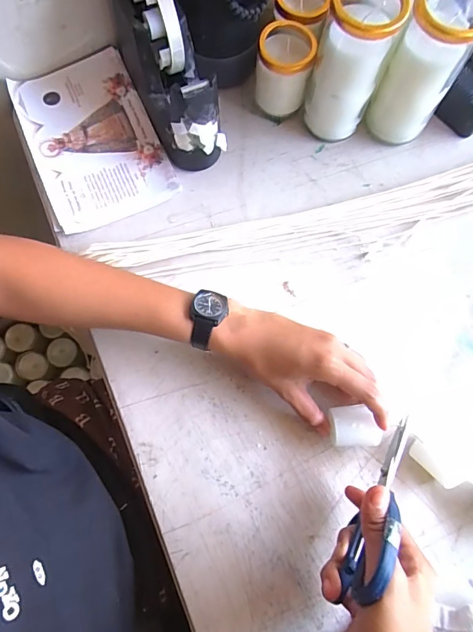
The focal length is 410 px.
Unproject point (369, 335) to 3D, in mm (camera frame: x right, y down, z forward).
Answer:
(139, 21, 437)

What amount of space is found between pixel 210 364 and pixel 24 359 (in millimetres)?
749

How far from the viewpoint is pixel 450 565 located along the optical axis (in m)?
0.368

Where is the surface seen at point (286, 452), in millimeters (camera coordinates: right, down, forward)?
(47, 131, 393)

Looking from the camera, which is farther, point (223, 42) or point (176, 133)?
point (223, 42)

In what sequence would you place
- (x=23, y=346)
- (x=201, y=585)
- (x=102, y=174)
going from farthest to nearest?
(x=23, y=346), (x=102, y=174), (x=201, y=585)

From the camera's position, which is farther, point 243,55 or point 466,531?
point 243,55

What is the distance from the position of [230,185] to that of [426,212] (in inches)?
8.83

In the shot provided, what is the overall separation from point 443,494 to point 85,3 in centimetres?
63.7

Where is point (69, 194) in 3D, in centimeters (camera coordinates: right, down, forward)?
(-18.6, -13.4, 46.1)

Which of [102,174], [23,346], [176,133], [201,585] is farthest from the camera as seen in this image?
[23,346]

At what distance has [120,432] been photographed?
0.466 meters

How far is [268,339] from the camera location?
35.5cm

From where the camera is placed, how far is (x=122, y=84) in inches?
20.09

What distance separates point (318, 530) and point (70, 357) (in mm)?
769

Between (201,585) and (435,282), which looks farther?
(435,282)

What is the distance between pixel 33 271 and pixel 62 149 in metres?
0.220

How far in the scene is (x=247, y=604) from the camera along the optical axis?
0.350 m

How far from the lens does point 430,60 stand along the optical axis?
401 millimetres

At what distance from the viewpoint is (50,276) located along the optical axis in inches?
13.15

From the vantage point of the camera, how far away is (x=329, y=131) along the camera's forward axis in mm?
488

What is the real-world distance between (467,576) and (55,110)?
2.142 feet

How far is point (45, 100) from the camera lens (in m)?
0.502
